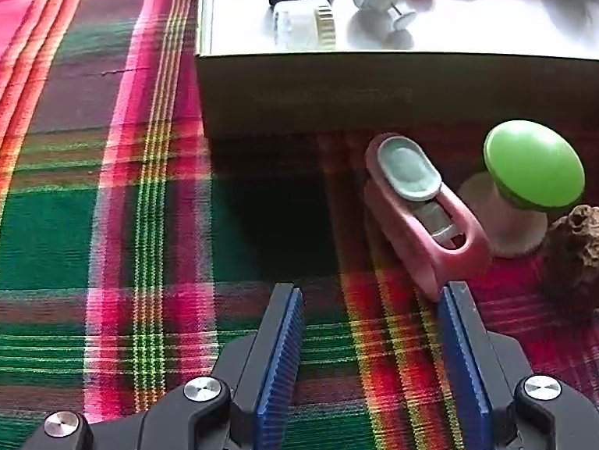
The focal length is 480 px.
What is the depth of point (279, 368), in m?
0.088
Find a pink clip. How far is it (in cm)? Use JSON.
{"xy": [431, 262], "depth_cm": 12.6}
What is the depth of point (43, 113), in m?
0.156
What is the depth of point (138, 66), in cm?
17.7
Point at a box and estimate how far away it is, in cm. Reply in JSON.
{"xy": [501, 60], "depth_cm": 15.6}
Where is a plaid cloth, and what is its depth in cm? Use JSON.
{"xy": [19, 230], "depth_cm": 12.7}
